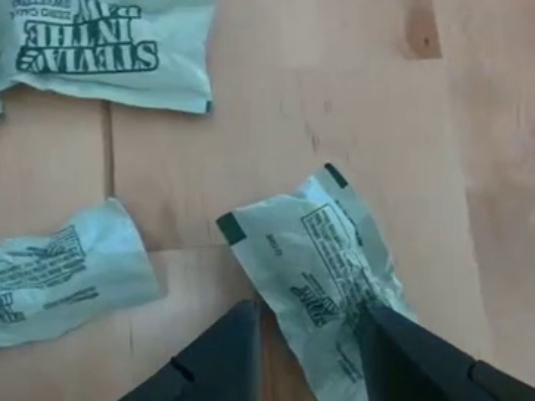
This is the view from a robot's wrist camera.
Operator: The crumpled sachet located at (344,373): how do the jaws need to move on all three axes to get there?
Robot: 0.2 inches right, then 0.4 inches down, then 0.2 inches back
